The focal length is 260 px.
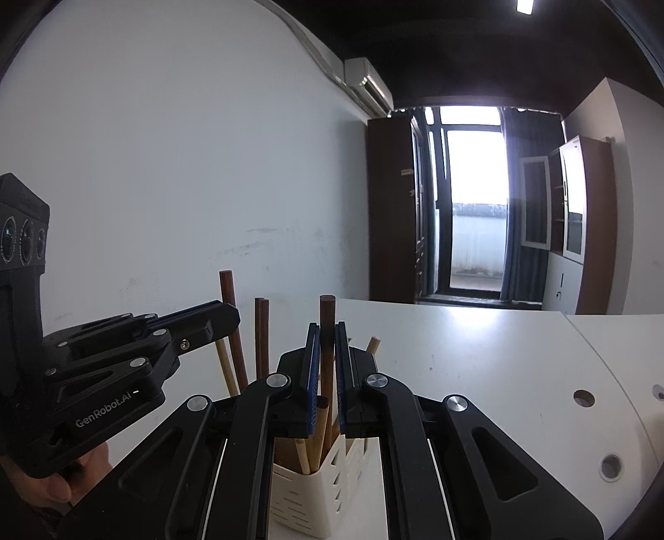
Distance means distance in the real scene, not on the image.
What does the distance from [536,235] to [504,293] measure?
29.81 inches

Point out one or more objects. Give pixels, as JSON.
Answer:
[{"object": "holder", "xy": [306, 494]}]

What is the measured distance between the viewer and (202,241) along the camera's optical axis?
762mm

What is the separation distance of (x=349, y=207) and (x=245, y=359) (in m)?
1.436

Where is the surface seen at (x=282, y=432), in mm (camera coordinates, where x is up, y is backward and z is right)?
(-47, -63, -14)

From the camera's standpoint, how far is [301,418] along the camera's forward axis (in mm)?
63

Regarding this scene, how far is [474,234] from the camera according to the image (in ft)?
8.778

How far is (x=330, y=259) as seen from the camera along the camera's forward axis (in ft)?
5.189

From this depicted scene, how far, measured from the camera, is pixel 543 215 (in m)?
1.912

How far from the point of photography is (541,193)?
1.864 m

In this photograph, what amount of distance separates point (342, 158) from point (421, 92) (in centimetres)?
154.9

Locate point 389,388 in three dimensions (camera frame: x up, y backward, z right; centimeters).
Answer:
(-3.6, -7.2, 1.8)

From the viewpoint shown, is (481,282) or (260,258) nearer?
(260,258)

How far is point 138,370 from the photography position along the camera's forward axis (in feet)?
0.187

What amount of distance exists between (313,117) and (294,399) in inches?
60.42

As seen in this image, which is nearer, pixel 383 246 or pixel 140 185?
pixel 140 185

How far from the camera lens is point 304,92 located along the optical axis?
1.176 meters

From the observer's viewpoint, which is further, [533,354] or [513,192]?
[513,192]
